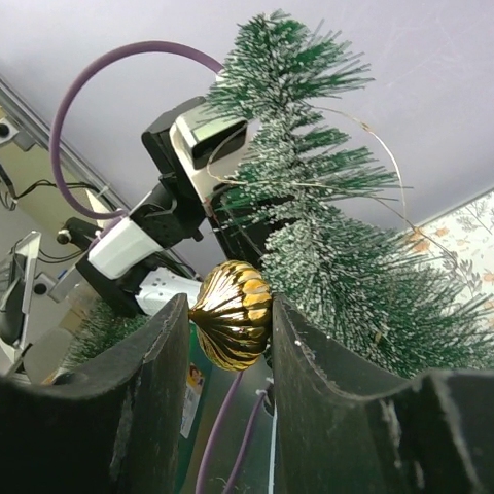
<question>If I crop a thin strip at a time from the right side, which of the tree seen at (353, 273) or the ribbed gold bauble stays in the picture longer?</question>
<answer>the ribbed gold bauble</answer>
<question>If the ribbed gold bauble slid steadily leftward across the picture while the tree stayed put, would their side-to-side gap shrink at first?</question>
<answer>no</answer>
